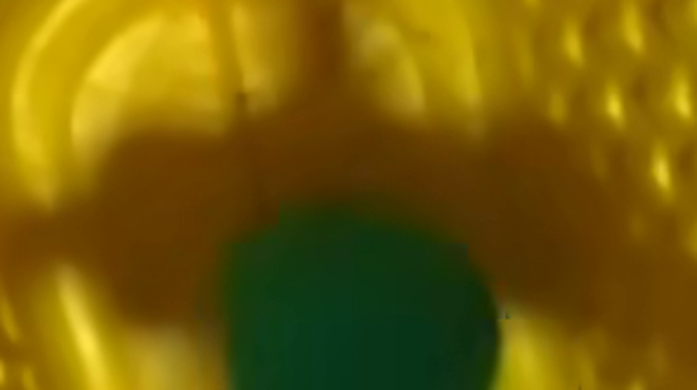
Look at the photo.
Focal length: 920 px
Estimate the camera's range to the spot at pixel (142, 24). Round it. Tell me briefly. It's roughly 22 cm from the lens.
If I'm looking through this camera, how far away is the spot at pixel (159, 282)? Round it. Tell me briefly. About 23 cm from the camera.
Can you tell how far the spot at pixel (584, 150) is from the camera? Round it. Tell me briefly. I'd estimate 21 cm.
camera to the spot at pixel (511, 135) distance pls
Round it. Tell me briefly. Roughly 23 cm.
